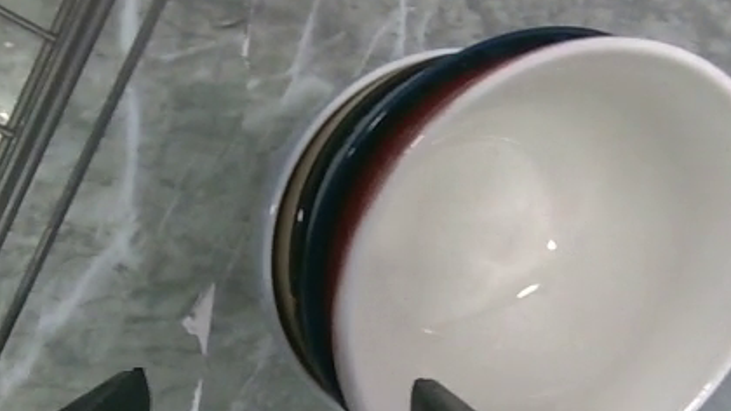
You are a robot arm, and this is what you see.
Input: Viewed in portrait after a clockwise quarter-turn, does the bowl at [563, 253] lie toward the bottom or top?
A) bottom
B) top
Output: A
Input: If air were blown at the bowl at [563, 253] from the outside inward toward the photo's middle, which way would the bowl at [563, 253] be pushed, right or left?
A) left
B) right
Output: A
